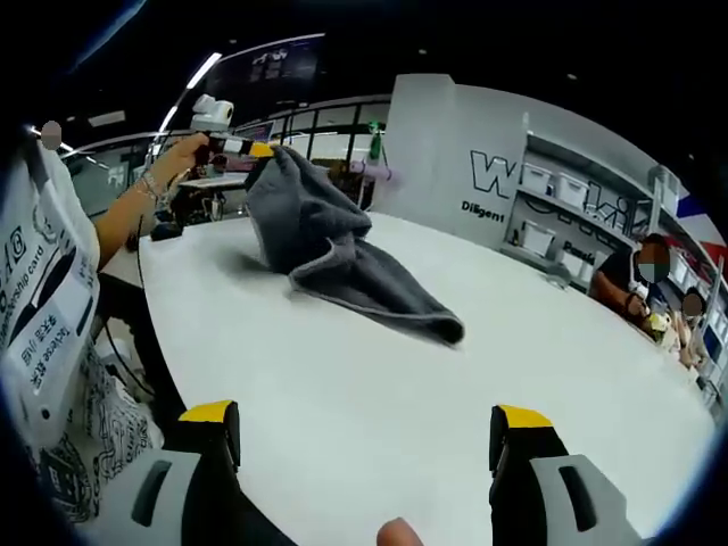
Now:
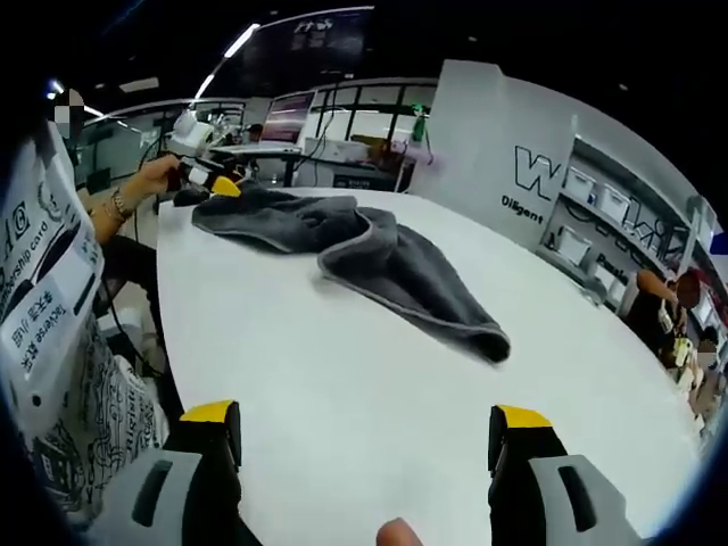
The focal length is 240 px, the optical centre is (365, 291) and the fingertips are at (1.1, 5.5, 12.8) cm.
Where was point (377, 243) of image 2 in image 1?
[339, 259]
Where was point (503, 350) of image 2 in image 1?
[458, 332]
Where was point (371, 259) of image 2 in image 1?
[335, 273]
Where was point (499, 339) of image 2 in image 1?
[453, 323]
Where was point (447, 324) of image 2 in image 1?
[403, 316]
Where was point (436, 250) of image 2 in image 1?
[391, 259]
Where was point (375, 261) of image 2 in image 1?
[339, 273]
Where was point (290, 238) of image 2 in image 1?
[265, 258]
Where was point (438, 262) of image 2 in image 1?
[393, 267]
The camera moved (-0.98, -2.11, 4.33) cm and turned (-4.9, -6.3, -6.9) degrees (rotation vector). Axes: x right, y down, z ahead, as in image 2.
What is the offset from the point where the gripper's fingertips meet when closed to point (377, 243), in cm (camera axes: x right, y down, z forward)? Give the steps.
Match in image 1: (339, 259)
Lens distortion: small
Corrected for the turn = (339, 259) rotated by (4.9, 6.3, 6.9) degrees = (371, 237)
Parallax in x = 371 - 377 = -6 px, too small to triangulate
Depth ≈ 26.8 cm
Right of the camera ≈ 1.4 cm
Down from the camera ≈ -5.5 cm
From the fingertips = (right, down, depth) - fingertips = (1.4, -5.5, 26.8) - (1.1, 5.5, 12.8) = (0.3, -11.0, 14.0) cm
Between the fingers? no
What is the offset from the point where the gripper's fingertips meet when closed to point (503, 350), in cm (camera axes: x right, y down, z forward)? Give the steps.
Match in image 1: (458, 332)
Lens distortion: too large to triangulate
Depth ≈ 23.0 cm
Right of the camera ≈ 15.3 cm
Down from the camera ≈ 6.6 cm
From the fingertips = (right, down, depth) - fingertips = (15.3, 6.6, 23.0) - (1.1, 5.5, 12.8) = (14.2, 1.1, 10.2) cm
Between the fingers? no
